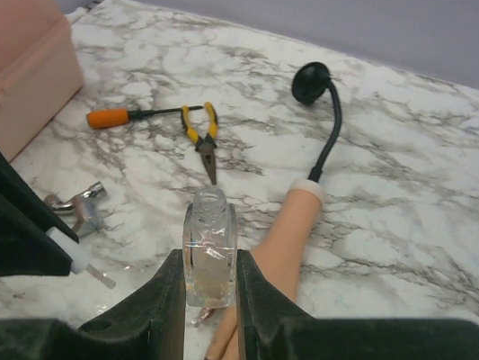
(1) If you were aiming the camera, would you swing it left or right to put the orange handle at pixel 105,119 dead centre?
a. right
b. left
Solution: b. left
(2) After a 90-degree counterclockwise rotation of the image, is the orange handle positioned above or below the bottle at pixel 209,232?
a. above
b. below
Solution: b. below
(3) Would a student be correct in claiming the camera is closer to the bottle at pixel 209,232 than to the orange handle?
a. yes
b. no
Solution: a. yes
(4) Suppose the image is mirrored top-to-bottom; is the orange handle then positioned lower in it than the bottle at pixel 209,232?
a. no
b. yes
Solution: b. yes
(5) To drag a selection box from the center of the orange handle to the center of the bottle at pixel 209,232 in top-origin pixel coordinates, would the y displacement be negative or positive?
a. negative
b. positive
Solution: b. positive
